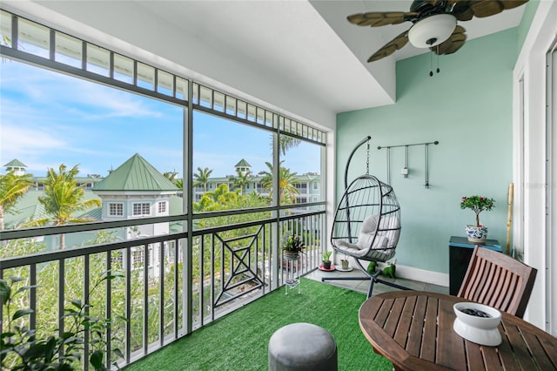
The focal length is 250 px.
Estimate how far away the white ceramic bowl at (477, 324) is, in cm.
98.2
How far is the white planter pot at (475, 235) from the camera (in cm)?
290.8
